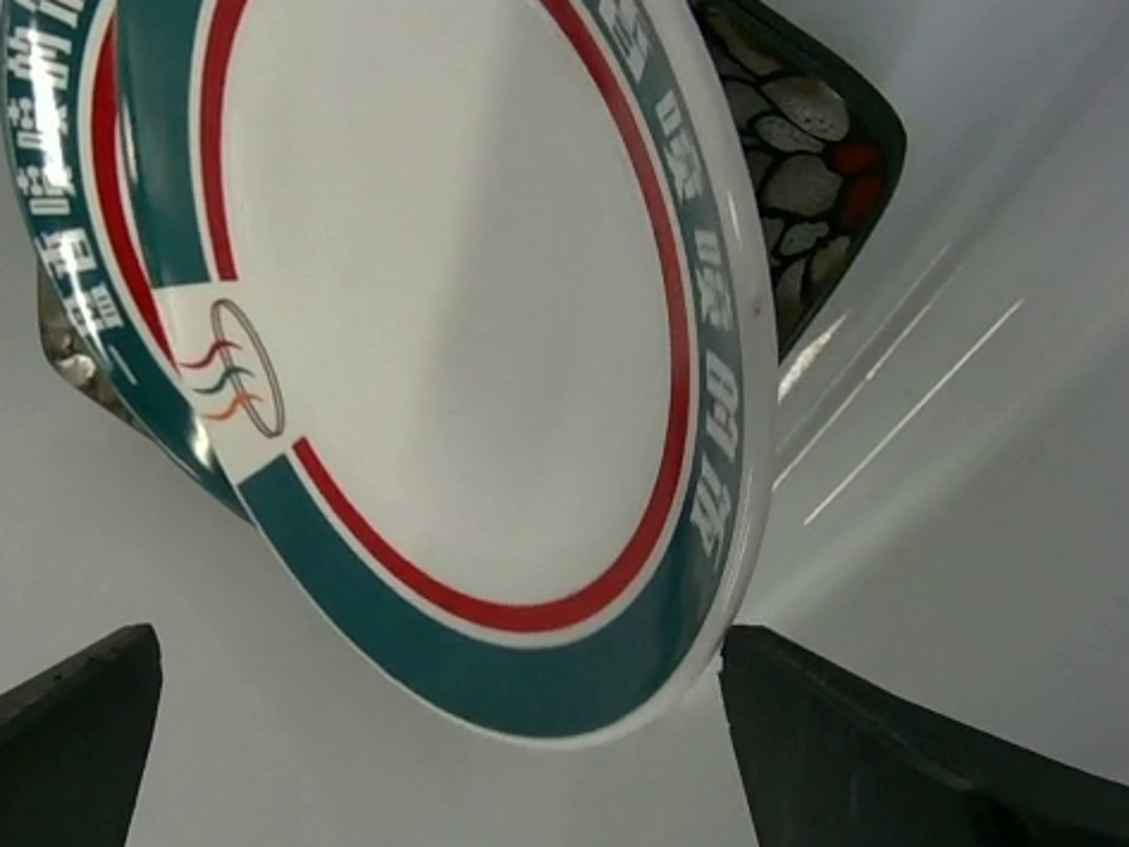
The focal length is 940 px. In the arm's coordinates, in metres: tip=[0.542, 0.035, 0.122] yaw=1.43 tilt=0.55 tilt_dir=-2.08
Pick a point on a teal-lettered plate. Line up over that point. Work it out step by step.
Teal-lettered plate: pixel (65, 60)
Going straight down, the gripper lands at: (686, 330)
Gap right in the image ≈ -0.139 m
Gap up in the image ≈ 0.060 m
Image right, in the arm's axes = (cos(yaw), sin(yaw)) = (cos(1.43), sin(1.43)) = (0.140, 0.990)
Image up, in the arm's axes = (-sin(yaw), cos(yaw)) = (-0.990, 0.140)
Move = gap right × image right + gap up × image up = -0.139 × (0.140, 0.990) + 0.060 × (-0.990, 0.140) = (-0.079, -0.129) m
Target = tip + move = (0.542, 0.035) + (-0.079, -0.129) = (0.463, -0.094) m
Length of the move = √((-0.079)² + (-0.129)²) = 0.151 m
Lined up already (within 0.02 m)? 0.151 ≥ 0.02, so no
